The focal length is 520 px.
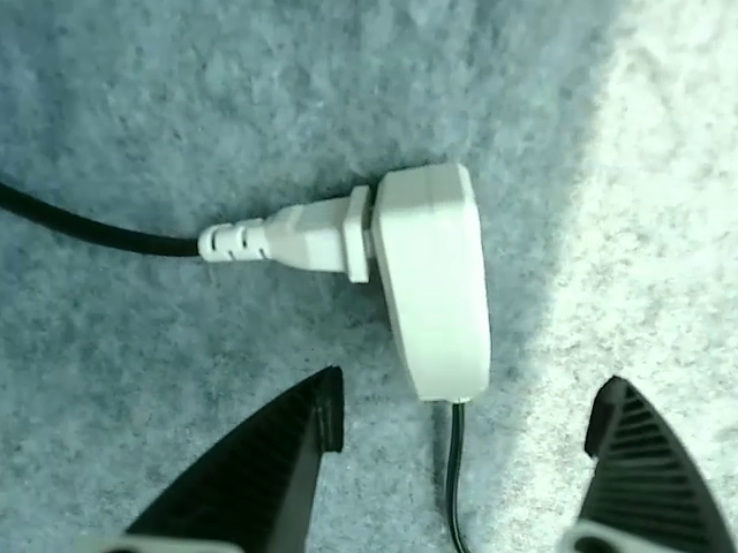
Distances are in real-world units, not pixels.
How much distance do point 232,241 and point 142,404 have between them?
0.063 m

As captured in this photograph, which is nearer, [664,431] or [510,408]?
[664,431]

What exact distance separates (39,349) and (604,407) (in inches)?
5.65

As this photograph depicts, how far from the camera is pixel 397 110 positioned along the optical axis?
12.1cm

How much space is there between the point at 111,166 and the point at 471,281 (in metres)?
0.088

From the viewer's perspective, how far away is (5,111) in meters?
0.117

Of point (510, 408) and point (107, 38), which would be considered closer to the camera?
point (107, 38)

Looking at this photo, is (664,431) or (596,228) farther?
(596,228)

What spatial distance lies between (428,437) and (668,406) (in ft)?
0.241

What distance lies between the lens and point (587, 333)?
14.7 cm

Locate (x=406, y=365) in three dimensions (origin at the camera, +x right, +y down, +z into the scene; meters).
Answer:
(0.006, 0.020, 0.117)

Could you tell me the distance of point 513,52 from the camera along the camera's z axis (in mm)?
118

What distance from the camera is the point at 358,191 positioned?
12.2cm

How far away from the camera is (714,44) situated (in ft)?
0.390

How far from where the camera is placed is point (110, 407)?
0.150 meters

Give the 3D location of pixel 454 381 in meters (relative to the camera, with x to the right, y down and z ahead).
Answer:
(0.017, 0.024, 0.117)

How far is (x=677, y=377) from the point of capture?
0.155m
